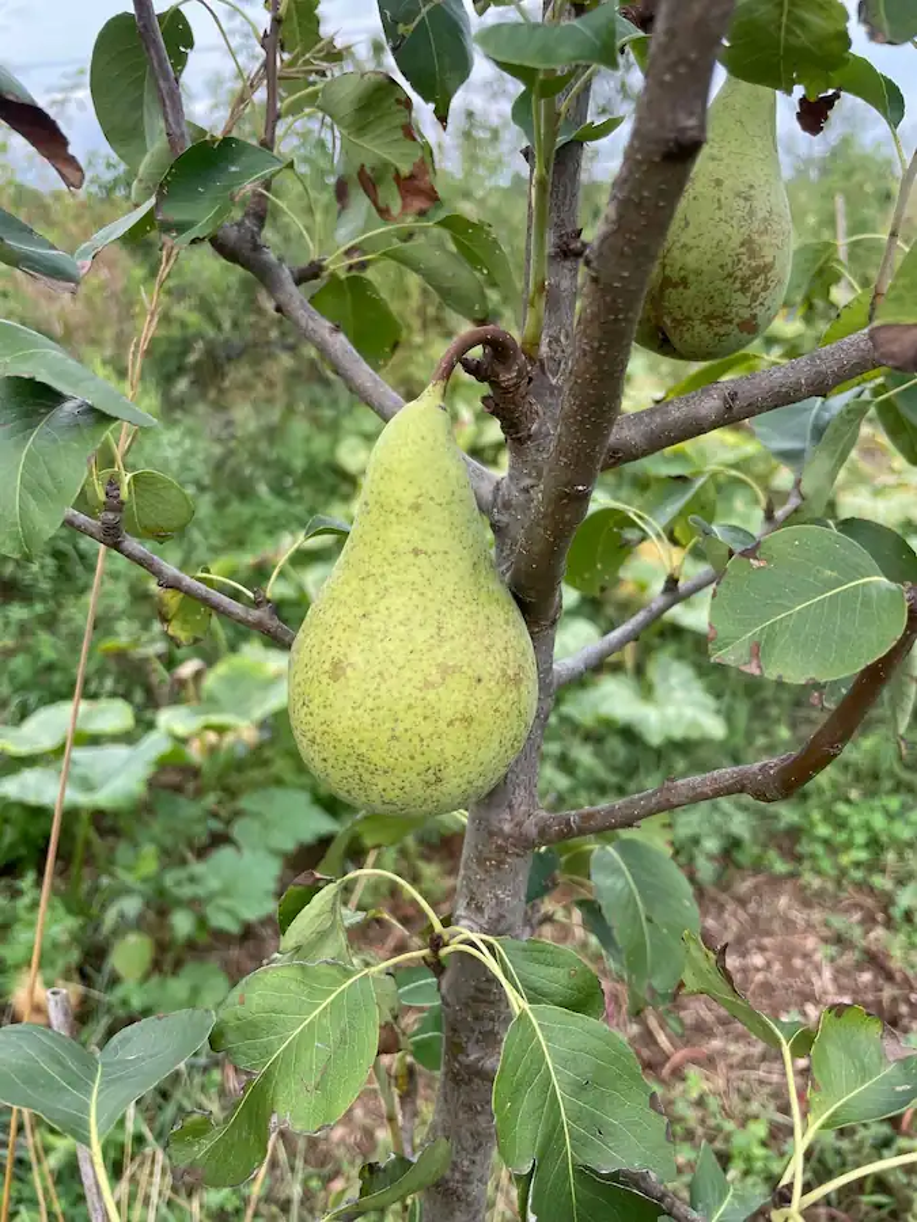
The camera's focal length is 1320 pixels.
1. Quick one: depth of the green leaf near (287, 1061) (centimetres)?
It's 35.4 cm away.
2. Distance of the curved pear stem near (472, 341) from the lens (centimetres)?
Estimated at 33.9 cm.
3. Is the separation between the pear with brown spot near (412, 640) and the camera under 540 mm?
Yep
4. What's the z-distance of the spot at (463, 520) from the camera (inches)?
The spot at (463, 520) sits about 14.8 in away.
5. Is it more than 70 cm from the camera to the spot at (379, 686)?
Nope
